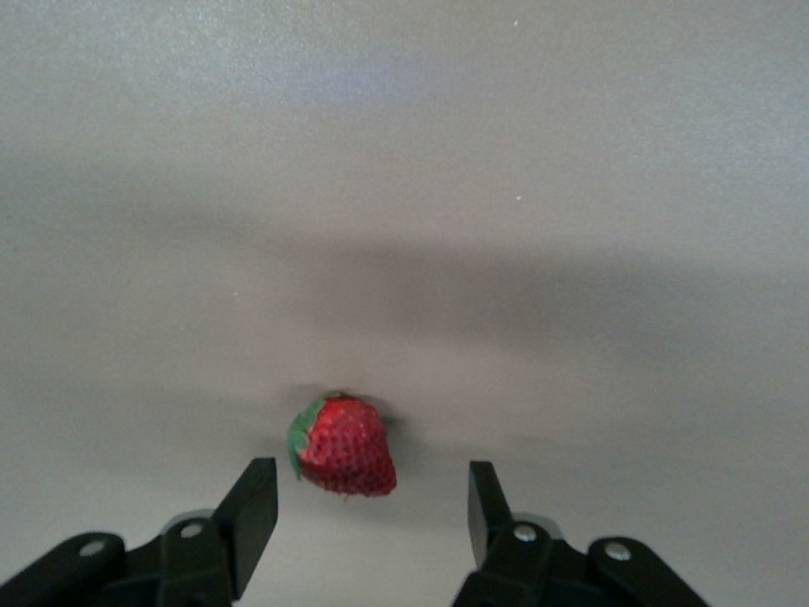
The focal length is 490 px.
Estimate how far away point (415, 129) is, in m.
0.152
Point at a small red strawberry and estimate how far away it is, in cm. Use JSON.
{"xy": [335, 439], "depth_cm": 15.7}
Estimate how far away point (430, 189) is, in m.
0.157
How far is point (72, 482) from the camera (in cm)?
18.6
